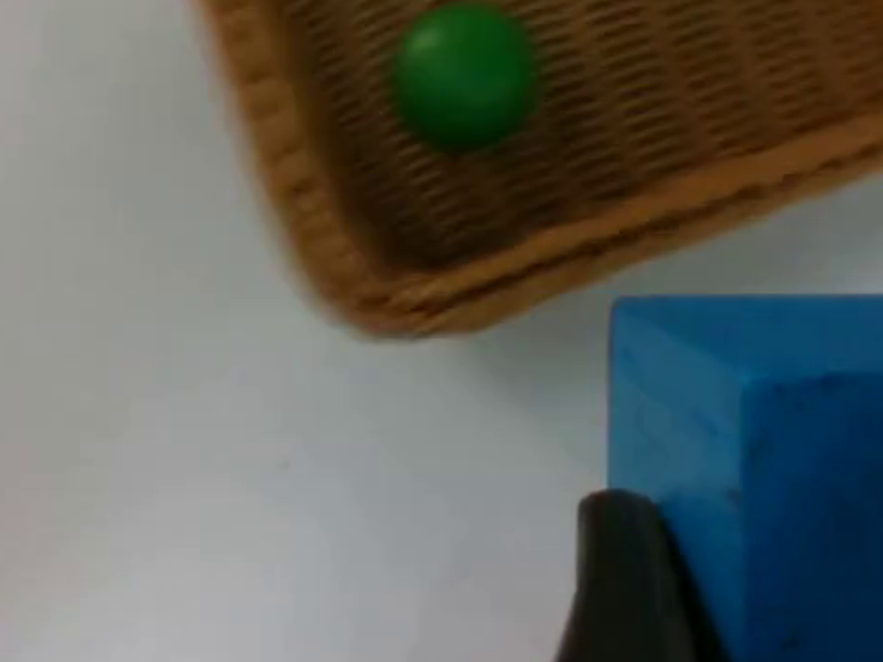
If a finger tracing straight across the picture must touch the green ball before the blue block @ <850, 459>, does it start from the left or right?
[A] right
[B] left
B
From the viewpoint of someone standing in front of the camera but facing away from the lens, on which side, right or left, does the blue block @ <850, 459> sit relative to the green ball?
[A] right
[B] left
A
